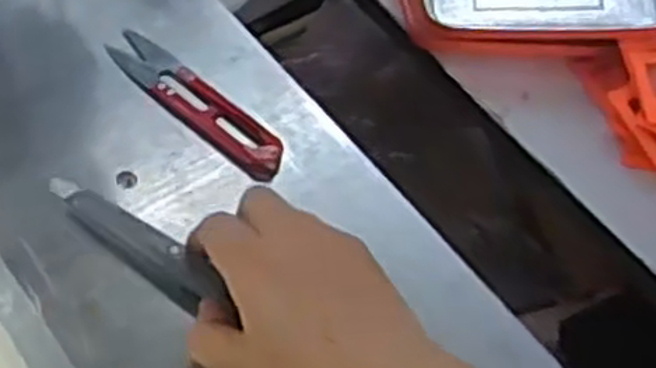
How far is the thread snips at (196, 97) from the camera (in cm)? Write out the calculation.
Edge pixels: (108, 45), (277, 176)
Physical span ≈ 11.3 cm
Span in pixels = √((277 − 108)² + (176 − 45)²) = 214 px
Focal length ≈ 1000 px
Depth = focal length × physical span ÷ span in pixels = 1000 × 11.3 ÷ 214 = 52.8 cm
